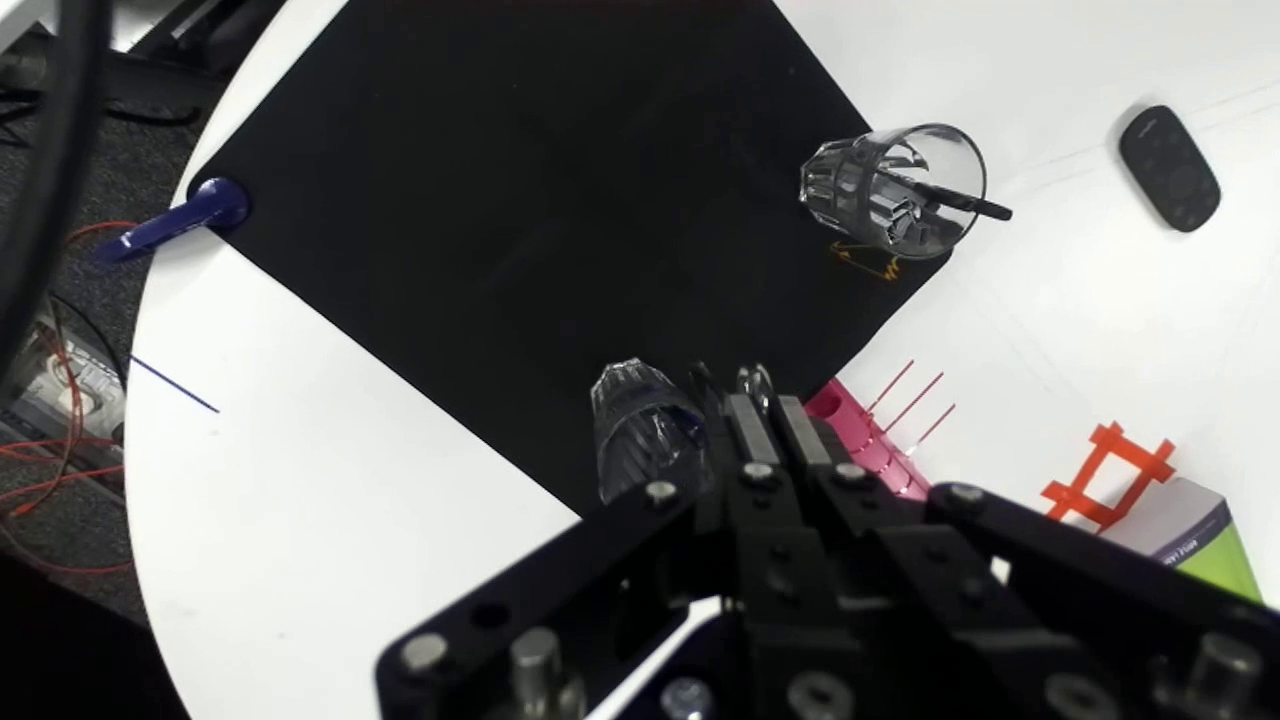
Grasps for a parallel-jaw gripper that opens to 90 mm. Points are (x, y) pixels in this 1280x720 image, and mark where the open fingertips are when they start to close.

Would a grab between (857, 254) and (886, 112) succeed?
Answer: Yes

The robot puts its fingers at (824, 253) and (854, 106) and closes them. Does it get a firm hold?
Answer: No

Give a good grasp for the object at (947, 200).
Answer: [[893, 264], [934, 113]]

